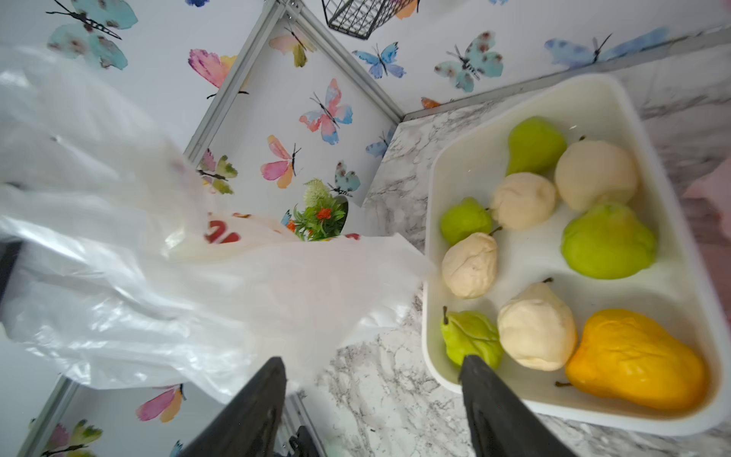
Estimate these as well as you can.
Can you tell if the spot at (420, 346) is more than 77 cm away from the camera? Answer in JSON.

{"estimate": false}

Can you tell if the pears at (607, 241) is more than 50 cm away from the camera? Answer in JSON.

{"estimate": false}

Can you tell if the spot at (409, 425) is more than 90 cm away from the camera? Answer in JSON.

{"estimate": false}

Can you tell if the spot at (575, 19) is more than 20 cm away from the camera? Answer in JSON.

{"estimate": true}

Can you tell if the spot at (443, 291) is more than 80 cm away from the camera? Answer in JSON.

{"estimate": false}

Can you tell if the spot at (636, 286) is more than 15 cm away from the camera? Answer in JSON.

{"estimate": true}

